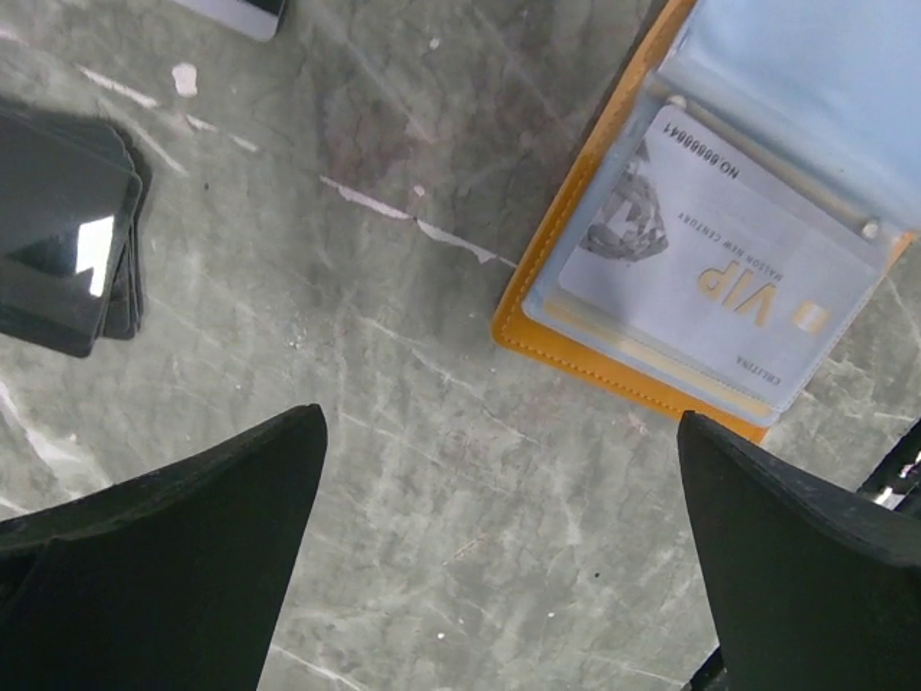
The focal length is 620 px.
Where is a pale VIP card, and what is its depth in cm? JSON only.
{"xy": [718, 267], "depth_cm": 17.4}
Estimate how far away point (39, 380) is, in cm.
17.8
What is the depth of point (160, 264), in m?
0.168
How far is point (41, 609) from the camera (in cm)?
6.2
